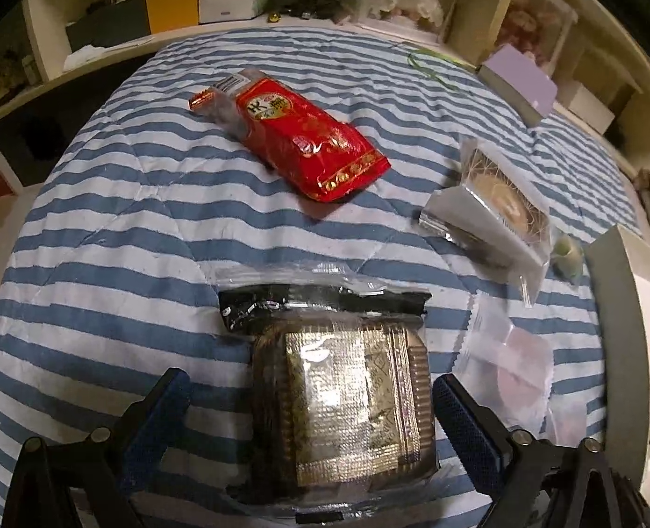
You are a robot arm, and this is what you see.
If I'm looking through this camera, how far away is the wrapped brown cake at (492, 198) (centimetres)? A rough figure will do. 14 centimetres
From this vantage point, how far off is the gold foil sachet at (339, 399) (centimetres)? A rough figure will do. 8 centimetres
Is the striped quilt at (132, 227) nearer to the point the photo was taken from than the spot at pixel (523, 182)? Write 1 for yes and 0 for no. 1
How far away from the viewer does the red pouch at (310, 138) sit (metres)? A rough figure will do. 0.14 metres
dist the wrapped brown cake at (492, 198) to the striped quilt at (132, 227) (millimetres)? 176 millimetres
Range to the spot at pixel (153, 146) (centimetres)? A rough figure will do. 14 centimetres
